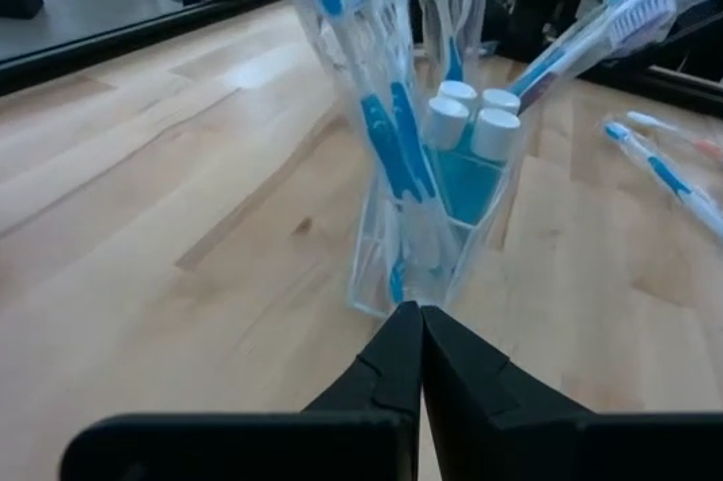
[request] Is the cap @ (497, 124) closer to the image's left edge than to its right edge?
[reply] No
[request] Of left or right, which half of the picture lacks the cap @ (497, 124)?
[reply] Left
